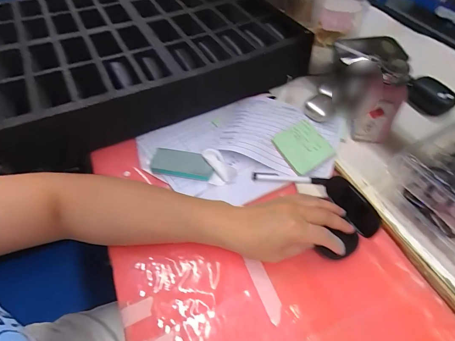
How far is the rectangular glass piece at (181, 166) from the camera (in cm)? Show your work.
Edges: (150, 160), (214, 170)
Physical size ~ 9.8 cm
Size in the image = sqrt((214 - 150)**2 + (170 - 160)**2) = 65 px
Focal length ~ 270 px
Depth = focal length * physical size / size in the image = 270 * 9.8 / 65 = 40.7 cm
